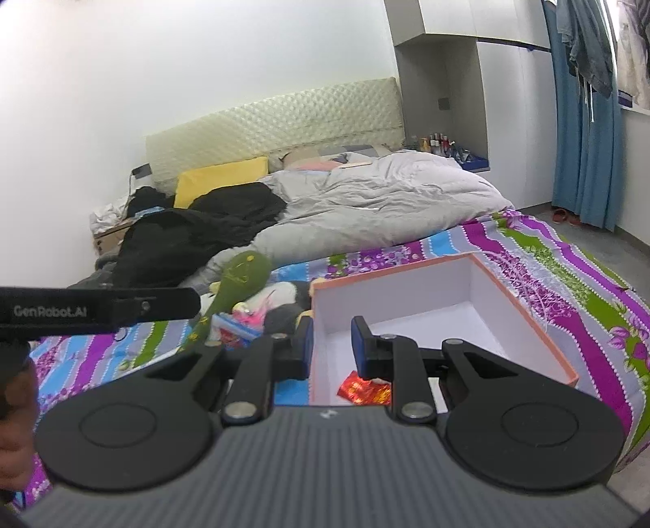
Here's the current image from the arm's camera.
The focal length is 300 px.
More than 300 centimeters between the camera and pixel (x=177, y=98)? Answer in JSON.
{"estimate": false}
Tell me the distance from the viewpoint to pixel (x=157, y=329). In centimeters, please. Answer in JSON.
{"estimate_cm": 67.0}
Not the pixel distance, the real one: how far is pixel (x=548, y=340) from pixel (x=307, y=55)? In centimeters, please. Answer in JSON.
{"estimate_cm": 211.6}
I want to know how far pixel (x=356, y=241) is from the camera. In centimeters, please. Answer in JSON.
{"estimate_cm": 79.4}
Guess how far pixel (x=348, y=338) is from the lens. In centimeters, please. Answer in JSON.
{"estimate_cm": 56.5}
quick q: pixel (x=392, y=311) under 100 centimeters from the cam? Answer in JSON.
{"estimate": true}
